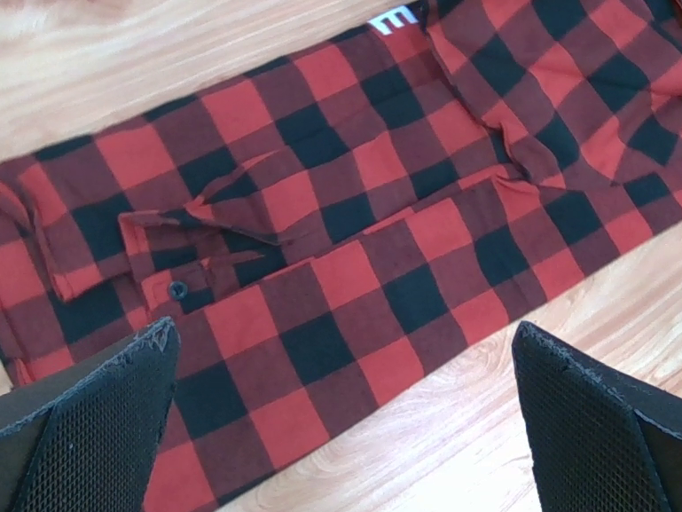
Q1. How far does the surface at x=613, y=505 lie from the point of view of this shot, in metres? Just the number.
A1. 0.090

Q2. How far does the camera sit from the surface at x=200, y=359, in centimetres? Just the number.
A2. 37.5

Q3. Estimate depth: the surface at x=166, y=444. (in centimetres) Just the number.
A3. 36.0

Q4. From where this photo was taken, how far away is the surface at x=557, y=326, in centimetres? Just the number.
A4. 43.4

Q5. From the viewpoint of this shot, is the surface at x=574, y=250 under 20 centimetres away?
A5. No

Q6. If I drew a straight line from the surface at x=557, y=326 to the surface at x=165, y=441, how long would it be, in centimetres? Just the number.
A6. 29.1

